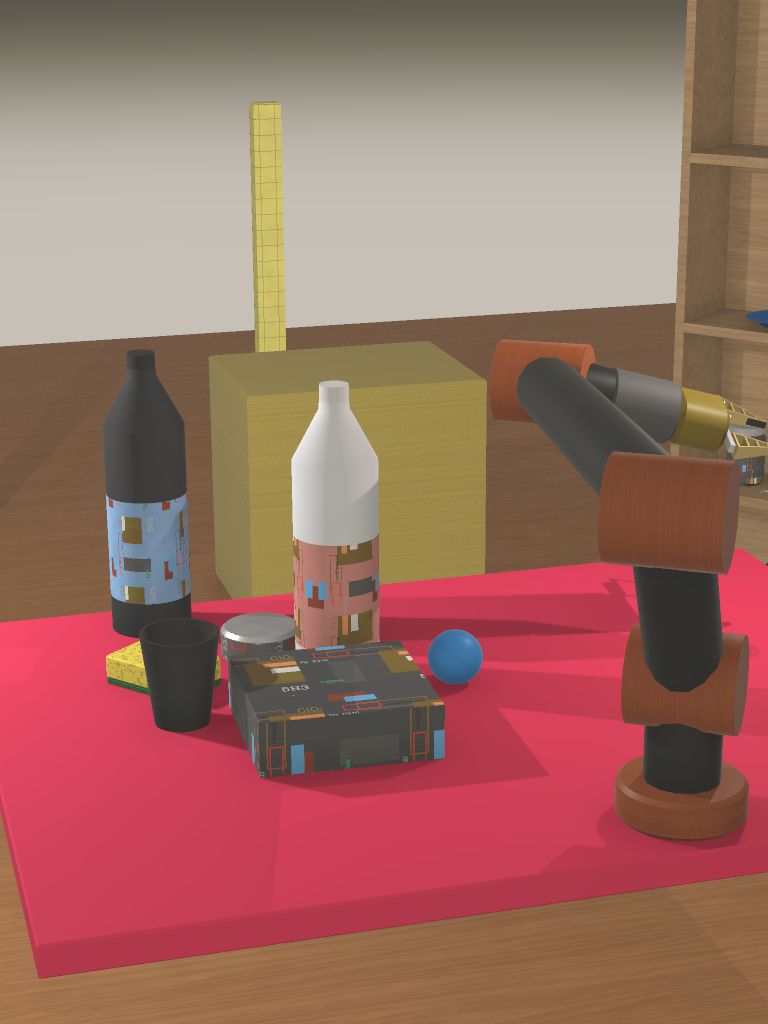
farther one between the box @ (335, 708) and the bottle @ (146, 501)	the bottle
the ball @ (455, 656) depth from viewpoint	2.02 metres
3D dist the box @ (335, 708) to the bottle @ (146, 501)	0.41 metres
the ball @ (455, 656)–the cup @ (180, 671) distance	0.29 metres
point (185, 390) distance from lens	5.87 metres
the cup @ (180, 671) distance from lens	1.91 metres
